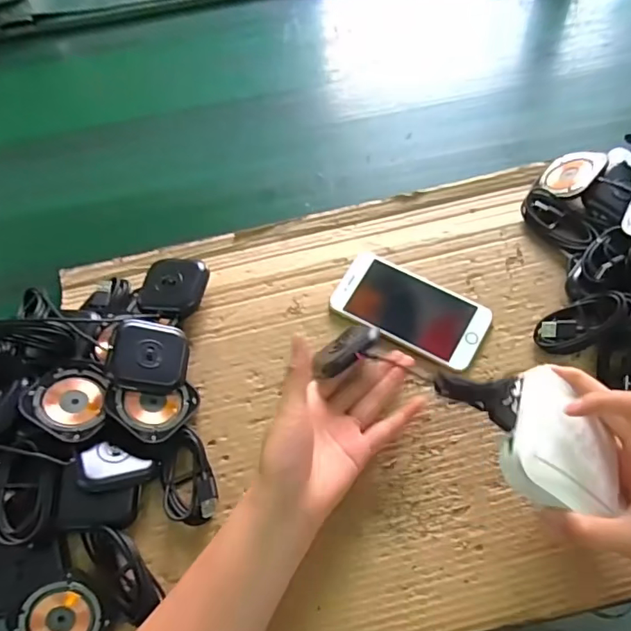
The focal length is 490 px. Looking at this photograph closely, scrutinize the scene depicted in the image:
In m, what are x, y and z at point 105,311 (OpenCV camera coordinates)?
(-0.182, 0.001, 0.463)

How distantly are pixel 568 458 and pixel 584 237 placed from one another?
0.792 ft

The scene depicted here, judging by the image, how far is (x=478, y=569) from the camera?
1.100 ft

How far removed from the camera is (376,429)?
36.4 centimetres

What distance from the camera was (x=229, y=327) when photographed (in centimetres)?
45.7

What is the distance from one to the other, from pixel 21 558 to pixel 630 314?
0.501 meters

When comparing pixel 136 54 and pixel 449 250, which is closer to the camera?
pixel 449 250

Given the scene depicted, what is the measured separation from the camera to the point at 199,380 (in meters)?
0.435

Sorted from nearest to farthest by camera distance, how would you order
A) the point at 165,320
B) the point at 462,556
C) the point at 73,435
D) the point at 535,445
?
the point at 535,445
the point at 462,556
the point at 73,435
the point at 165,320

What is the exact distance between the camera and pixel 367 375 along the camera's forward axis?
15.48 inches

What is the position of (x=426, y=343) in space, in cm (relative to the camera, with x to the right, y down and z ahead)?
(9.7, 2.6, 41.6)

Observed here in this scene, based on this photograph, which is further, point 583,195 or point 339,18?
point 339,18

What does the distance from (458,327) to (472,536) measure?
0.572 ft

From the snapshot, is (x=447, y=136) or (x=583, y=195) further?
(x=447, y=136)

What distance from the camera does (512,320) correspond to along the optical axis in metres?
0.420

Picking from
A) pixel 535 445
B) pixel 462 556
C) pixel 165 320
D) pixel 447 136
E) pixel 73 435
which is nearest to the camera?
pixel 535 445

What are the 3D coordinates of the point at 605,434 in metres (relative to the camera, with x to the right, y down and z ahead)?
(0.202, 0.083, 0.311)

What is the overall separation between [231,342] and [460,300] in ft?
0.685

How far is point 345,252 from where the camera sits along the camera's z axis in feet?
1.568

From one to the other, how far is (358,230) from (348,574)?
1.028 ft

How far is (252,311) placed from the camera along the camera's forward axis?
1.515 ft

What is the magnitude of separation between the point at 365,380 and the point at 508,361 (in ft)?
0.419

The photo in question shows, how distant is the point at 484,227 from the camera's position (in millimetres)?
471
